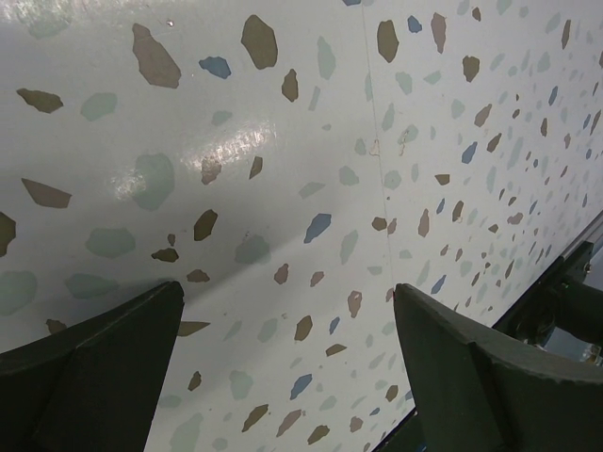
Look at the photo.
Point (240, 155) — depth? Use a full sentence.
Point (240, 155) sits 150 millimeters from the camera.

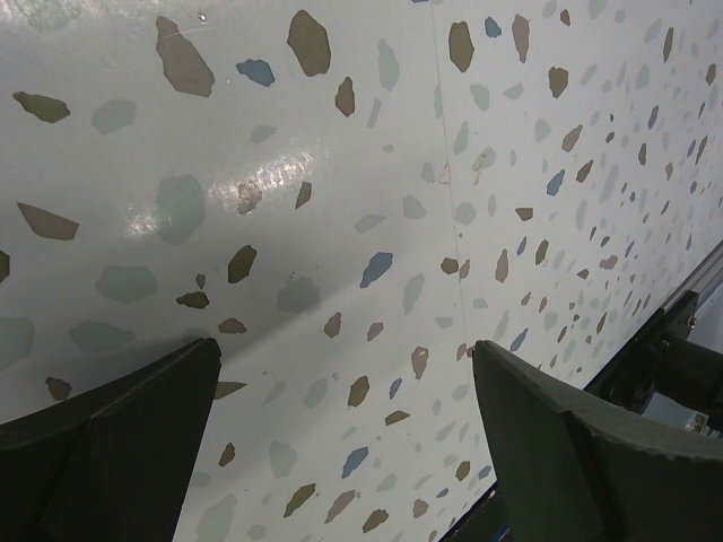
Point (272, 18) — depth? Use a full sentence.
Point (272, 18) sits 129 millimeters from the camera.

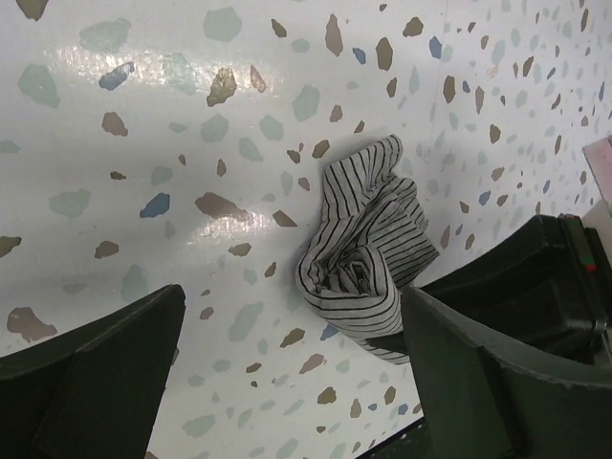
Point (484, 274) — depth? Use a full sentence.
Point (484, 274) sits 205 millimeters from the camera.

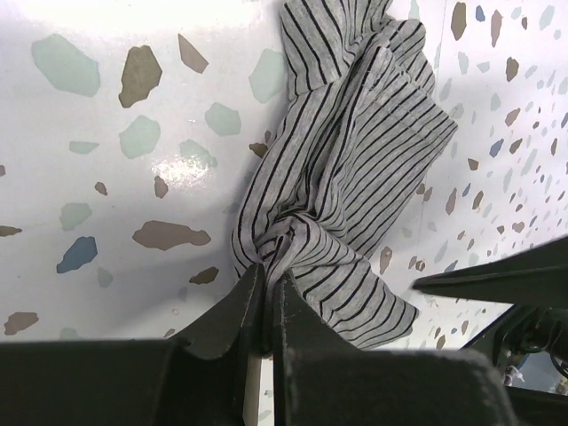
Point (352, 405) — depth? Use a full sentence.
Point (352, 405) sits 30 millimeters from the camera.

